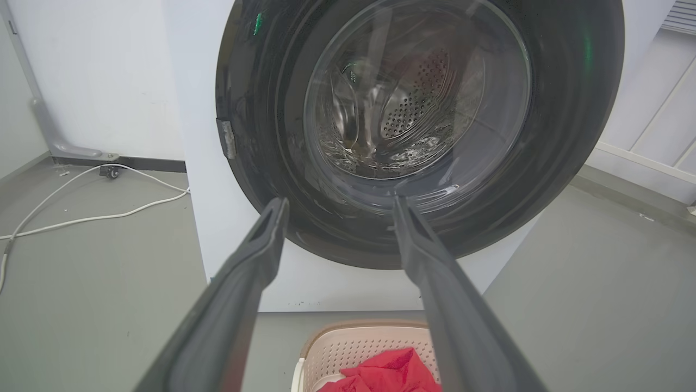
closest to cam between the surface at (116,274) and the surface at (376,92)? Reply in plain English.
Answer: Of the surface at (116,274) and the surface at (376,92), the lower depth value goes to the surface at (376,92).
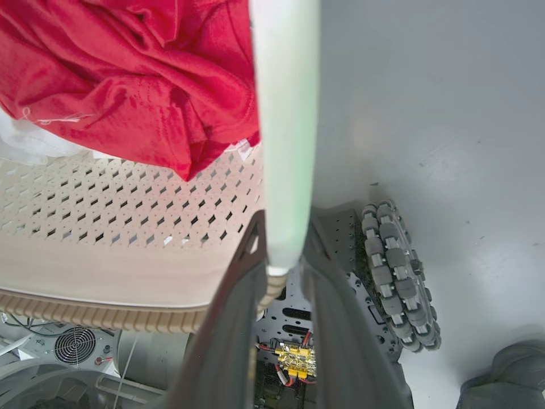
closest to cam between the surface at (348,65) and the surface at (520,288)? Reply in plain English.
Answer: Of the surface at (348,65) and the surface at (520,288), the lower depth value goes to the surface at (348,65).
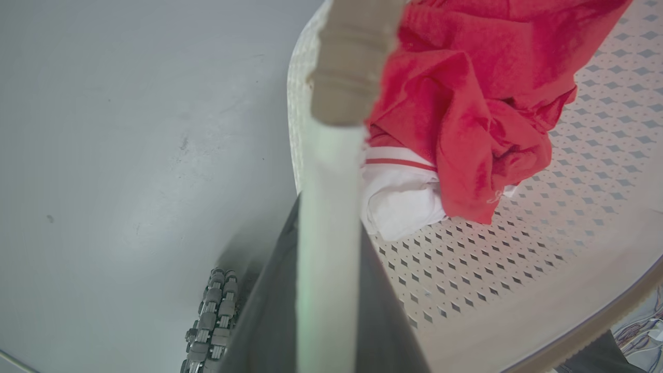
closest to cam between the surface at (142,356) and the surface at (136,111)? Reply in plain English.
Answer: Of the surface at (142,356) and the surface at (136,111), the lower depth value goes to the surface at (136,111).
